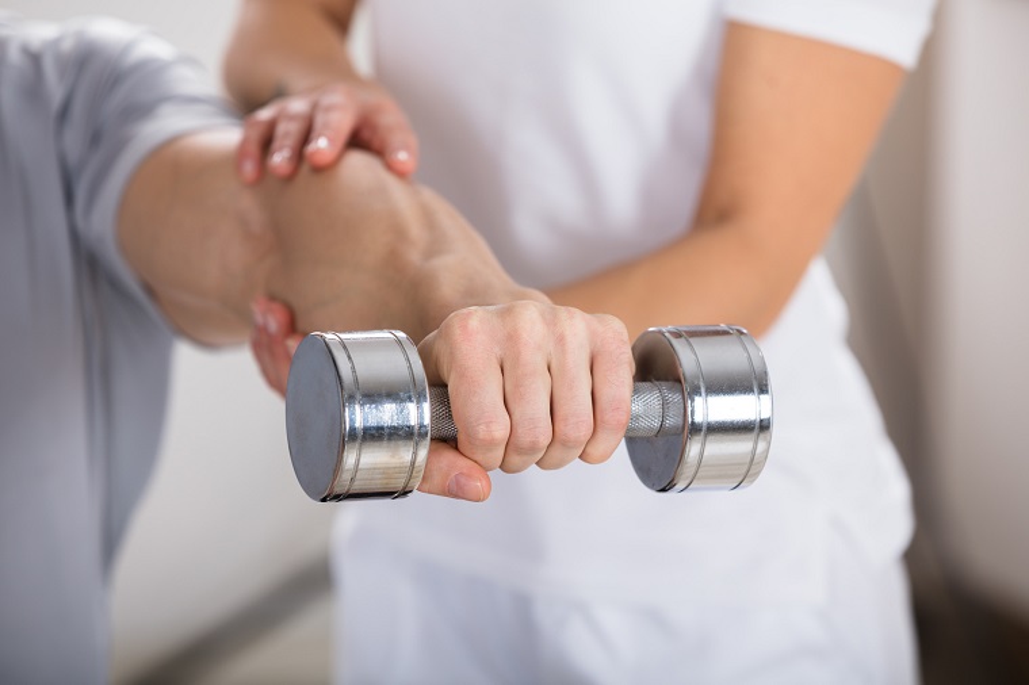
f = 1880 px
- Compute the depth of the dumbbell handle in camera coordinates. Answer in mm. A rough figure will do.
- approx. 865 millimeters
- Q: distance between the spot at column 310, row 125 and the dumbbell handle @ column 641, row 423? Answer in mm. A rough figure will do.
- approx. 454 millimeters
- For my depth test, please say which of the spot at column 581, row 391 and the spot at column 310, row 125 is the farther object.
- the spot at column 310, row 125
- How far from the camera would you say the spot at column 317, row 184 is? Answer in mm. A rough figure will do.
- approx. 1193 millimeters
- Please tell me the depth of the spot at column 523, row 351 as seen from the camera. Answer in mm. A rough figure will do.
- approx. 840 millimeters
